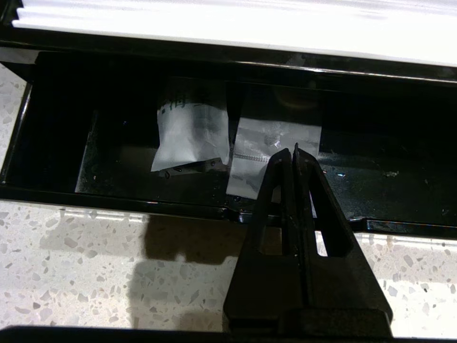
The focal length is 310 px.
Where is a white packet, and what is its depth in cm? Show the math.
Position in the image: (193, 115)
Edges: (157, 123), (228, 129)
Span in pixels = √((228 - 157)² + (129 - 123)²) = 71 px
Actual span ≈ 3.0 cm
Distance from the camera = focal length · actual span / span in pixels = 310 · 3.0 / 71 = 13.1 cm
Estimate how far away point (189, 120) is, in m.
0.13
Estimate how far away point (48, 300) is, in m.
0.14
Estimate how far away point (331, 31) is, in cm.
10.3
